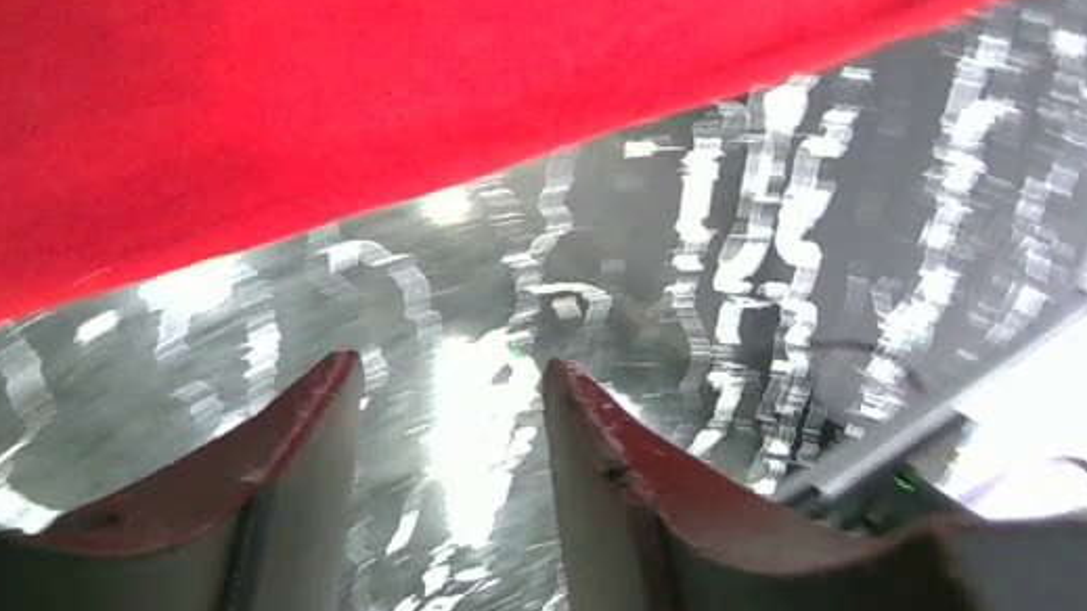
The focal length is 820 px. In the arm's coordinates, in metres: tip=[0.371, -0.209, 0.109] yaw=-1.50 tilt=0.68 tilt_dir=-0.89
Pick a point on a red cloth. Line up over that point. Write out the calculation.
Red cloth: pixel (135, 17)
Going straight down, the gripper lands at: (256, 195)
Gap right in the picture ≈ -0.024 m
Gap up in the picture ≈ 0.050 m
Picture right, in the arm's axes = (cos(yaw), sin(yaw)) = (cos(-1.50), sin(-1.50)) = (0.071, -0.997)
Picture up, in the arm's axes = (-sin(yaw), cos(yaw)) = (0.997, 0.071)
Move = gap right × picture right + gap up × picture up = -0.024 × (0.071, -0.997) + 0.050 × (0.997, 0.071) = (0.048, 0.027) m
New position = tip + move = (0.371, -0.209) + (0.048, 0.027) = (0.419, -0.182) m
Length of the move = √(0.048² + 0.027²) = 0.055 m
Lined up before moving (within 0.02 m)? 0.055 ≥ 0.02, so no
